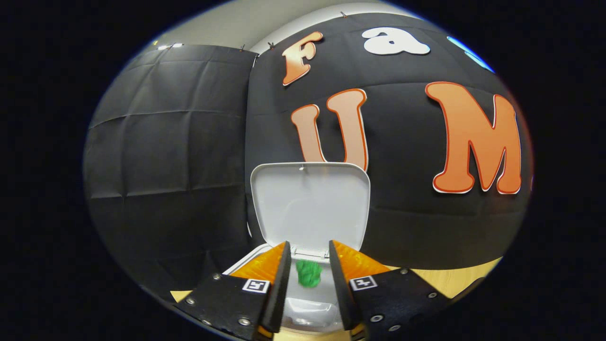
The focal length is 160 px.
> What's the depth to the point at (378, 185)? Roughly is fine. Tell me briefly.
It's about 381 millimeters away.
> What's the depth to the point at (378, 124)? Roughly is fine. Tell me briefly.
About 342 millimeters from the camera.
> distance the point at (191, 149) and the point at (272, 245)
Roughly is fine. Tell me briefly.
Roughly 594 millimeters in a straight line.
> What is the Euclidean distance between the point at (378, 185) and the point at (307, 190)? Roughly is fine. Tell me briefly.
roughly 246 millimeters
